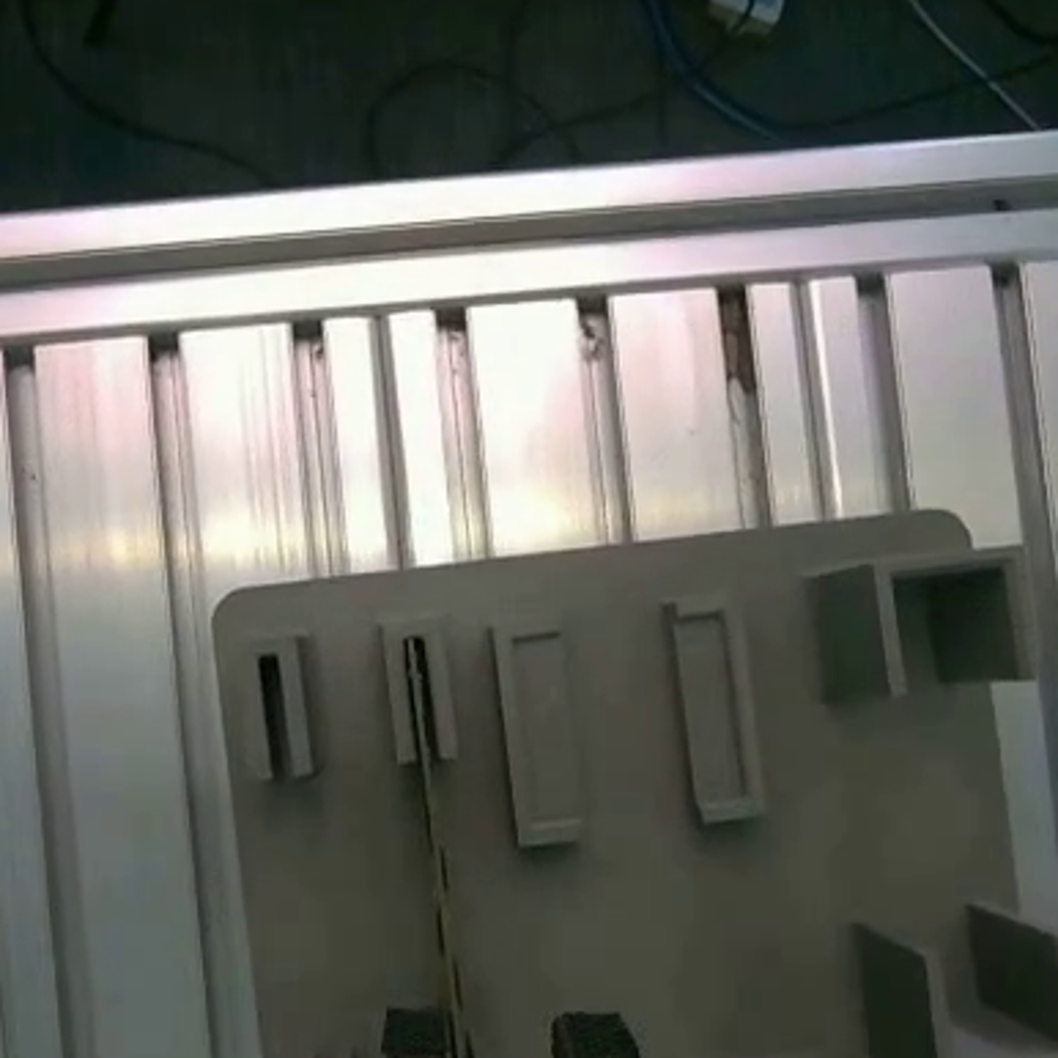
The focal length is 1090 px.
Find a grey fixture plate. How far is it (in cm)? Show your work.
Pixel: (678, 834)
Endpoints: (252, 946), (1009, 857)
Size in pixels = sqrt((1009 - 252)^2 + (946 - 857)^2) = 762 px
Actual size ≈ 20.4 cm
Depth = focal length * actual size / size in pixels = 1090 * 20.4 / 762 = 29.2 cm
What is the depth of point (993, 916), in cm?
28.0
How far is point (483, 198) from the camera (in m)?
0.302
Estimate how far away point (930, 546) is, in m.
0.295
